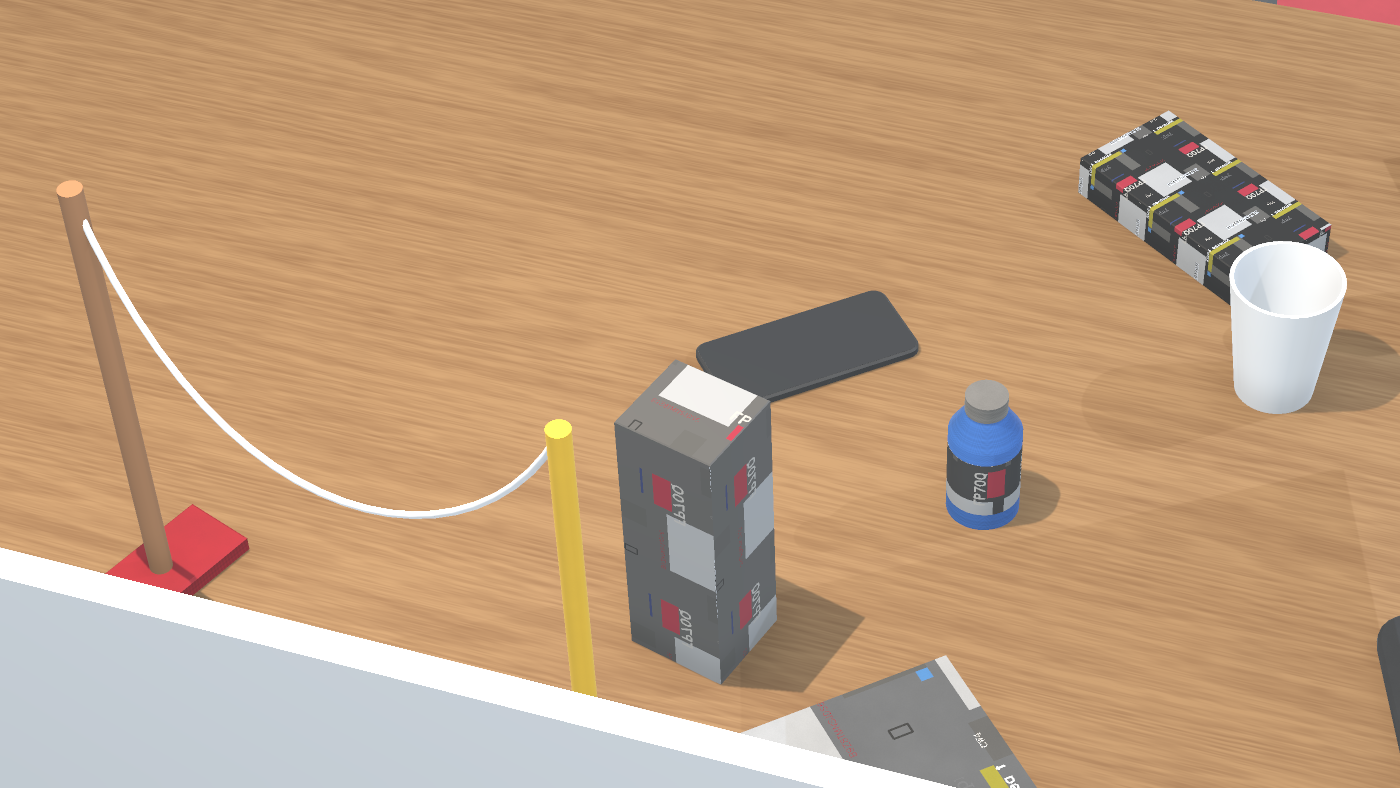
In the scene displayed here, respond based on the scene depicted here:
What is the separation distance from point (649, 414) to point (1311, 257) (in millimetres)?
543

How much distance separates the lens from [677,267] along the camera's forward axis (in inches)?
89.27

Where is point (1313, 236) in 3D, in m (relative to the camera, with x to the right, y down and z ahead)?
(0.462, -0.119, 2.214)

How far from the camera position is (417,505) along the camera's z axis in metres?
2.094

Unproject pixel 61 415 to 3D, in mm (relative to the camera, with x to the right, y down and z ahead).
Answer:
(-473, 16, 2175)

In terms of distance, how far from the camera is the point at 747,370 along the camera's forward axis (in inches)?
85.42

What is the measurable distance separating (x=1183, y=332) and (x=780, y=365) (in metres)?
0.303

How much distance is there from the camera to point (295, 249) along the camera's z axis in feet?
7.545

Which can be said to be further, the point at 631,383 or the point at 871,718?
the point at 631,383

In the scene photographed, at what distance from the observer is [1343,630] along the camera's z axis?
6.488ft

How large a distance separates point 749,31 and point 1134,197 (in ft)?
1.316

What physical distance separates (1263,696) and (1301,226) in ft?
1.437

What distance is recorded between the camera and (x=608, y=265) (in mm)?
2272

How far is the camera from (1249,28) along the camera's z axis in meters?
2.457

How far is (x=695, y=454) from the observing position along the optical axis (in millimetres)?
1825

